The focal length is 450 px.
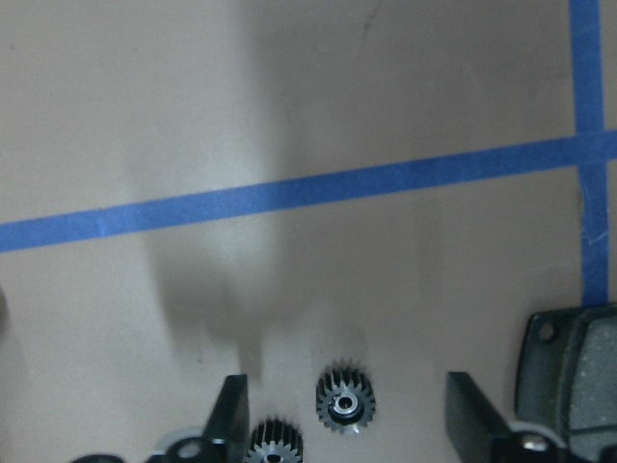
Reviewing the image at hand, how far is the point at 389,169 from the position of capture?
6.07 inches

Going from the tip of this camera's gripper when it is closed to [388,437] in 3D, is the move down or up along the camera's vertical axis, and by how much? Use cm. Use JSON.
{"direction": "down", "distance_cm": 2.3}

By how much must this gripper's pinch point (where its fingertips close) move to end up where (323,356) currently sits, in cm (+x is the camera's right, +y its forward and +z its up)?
(-0.8, 0.8, 1.1)

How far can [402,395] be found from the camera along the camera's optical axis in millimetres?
172

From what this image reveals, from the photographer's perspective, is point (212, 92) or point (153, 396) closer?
point (212, 92)

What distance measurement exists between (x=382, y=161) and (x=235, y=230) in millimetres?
56

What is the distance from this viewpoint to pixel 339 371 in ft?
0.552

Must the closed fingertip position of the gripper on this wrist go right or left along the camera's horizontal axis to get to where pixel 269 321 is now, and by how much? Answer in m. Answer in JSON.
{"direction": "left", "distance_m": 0.028}

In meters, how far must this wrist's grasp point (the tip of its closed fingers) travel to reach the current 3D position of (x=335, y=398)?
0.006

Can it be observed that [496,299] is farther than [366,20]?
Yes

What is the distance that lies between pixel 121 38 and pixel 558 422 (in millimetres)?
203

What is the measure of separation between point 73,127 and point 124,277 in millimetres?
54

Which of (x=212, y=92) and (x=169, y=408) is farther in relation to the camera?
(x=169, y=408)

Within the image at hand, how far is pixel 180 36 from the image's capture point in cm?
14.4

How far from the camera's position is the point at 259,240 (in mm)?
158

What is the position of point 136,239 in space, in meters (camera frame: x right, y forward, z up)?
(-0.061, 0.157, -0.002)

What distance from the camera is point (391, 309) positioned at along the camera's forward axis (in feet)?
0.540

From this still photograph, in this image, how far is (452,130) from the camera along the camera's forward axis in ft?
0.498

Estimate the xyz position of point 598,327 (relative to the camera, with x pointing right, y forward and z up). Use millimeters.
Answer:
(101, 156, -33)

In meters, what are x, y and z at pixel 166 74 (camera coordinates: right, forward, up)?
(-0.047, 0.146, 0.052)

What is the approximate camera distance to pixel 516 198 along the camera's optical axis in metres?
0.157

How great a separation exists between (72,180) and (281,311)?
8.5cm

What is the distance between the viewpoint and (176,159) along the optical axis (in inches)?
5.98

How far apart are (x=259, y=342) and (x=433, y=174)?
0.287 ft
